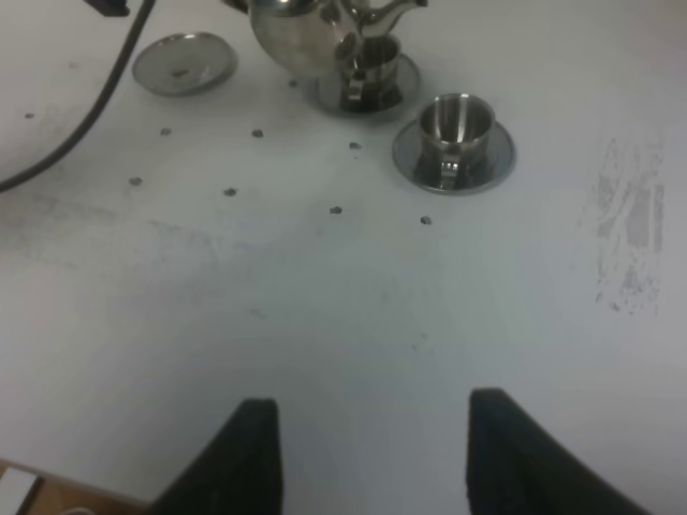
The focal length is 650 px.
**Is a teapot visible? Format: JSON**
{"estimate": true}

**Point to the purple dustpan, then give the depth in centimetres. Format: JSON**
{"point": null, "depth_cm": null}

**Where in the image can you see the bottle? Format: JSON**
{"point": null}

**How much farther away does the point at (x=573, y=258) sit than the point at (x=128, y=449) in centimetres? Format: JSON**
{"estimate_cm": 5.9}

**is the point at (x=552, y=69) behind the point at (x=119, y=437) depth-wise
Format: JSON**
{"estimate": true}

